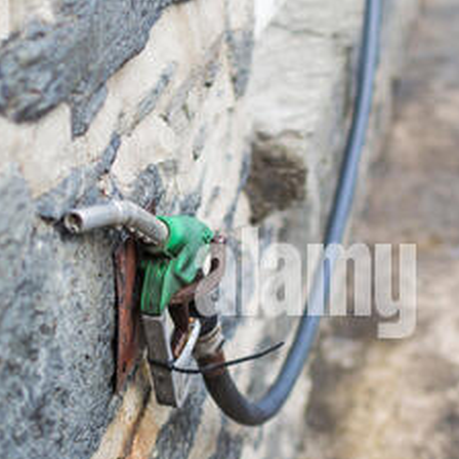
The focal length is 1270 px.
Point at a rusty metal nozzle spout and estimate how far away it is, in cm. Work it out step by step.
Location: (119, 220)
Opposite edges: (66, 214), (167, 228)
Apparent size = √((167 − 66)² + (228 − 214)²) = 102 px
Real size ≈ 12.5 cm
Distance from the camera = focal length × real size / apparent size = 1270 × 12.5 / 102 = 155.6 cm
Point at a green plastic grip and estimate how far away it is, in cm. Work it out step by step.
Location: (175, 263)
Opposite edges: (146, 312), (197, 220)
Apparent size = √((197 − 146)² + (312 − 220)²) = 105 px
Real size ≈ 14.2 cm
Distance from the camera = focal length × real size / apparent size = 1270 × 14.2 / 105 = 171.8 cm
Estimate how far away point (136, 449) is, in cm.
180.3
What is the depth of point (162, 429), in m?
1.890
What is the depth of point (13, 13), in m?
1.394
